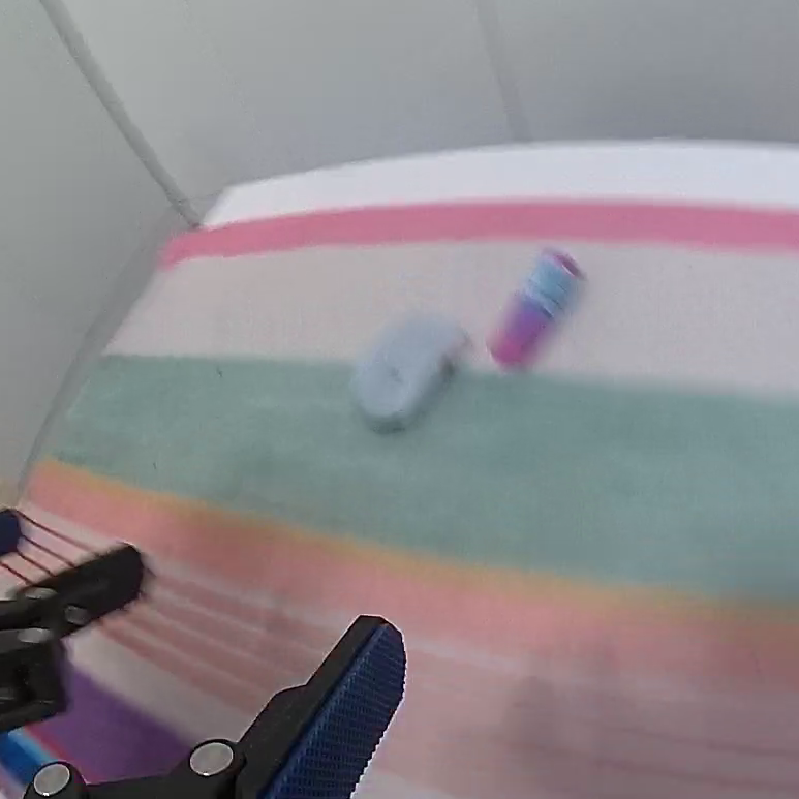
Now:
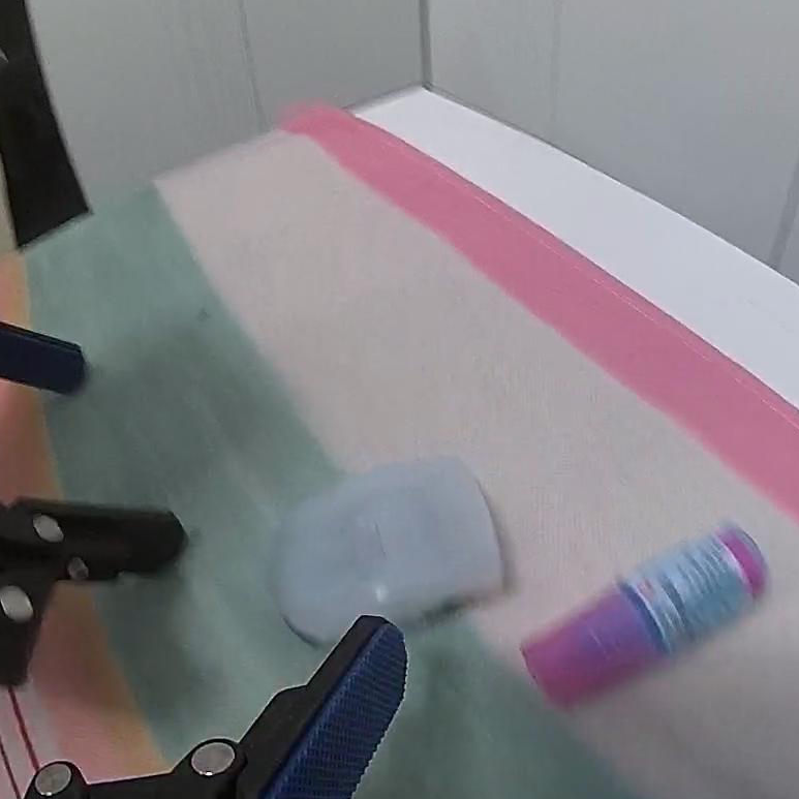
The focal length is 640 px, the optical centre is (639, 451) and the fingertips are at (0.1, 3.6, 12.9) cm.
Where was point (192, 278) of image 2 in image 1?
[196, 365]
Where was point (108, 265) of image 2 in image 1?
[125, 406]
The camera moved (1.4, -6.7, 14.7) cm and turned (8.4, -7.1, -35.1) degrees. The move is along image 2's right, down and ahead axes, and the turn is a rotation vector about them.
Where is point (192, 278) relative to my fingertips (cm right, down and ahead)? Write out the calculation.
Match in image 1: (196, 365)
Lens distortion: too large to triangulate
Depth ≈ 19.5 cm
Right of the camera ≈ -17.1 cm
Down from the camera ≈ -6.7 cm
From the fingertips = (right, down, depth) - fingertips = (-17.1, -6.7, 19.5) - (0.1, 3.6, 12.9) = (-17.2, -10.3, 6.6) cm
Is that point where the fingertips would close? no
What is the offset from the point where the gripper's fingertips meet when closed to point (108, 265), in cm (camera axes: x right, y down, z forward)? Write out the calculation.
Match in image 1: (125, 406)
Lens distortion: too large to triangulate
Depth ≈ 19.6 cm
Right of the camera ≈ -23.0 cm
Down from the camera ≈ -8.1 cm
From the fingertips = (right, down, depth) - fingertips = (-23.0, -8.1, 19.6) - (0.1, 3.6, 12.9) = (-23.1, -11.7, 6.7) cm
Is that point where the fingertips would close? no
